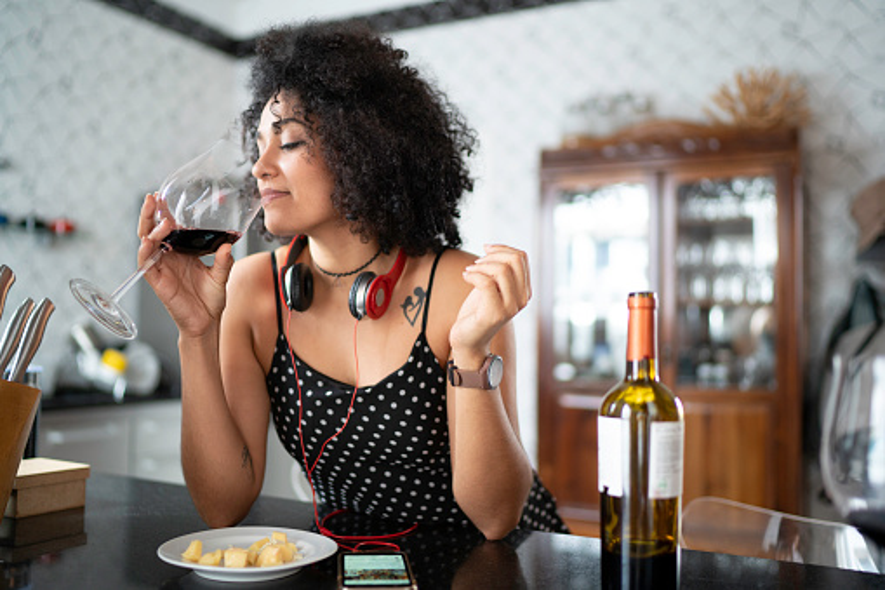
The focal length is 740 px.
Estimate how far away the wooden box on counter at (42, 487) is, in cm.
108.0
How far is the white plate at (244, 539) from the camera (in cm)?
84.8
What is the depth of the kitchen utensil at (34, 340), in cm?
89.3
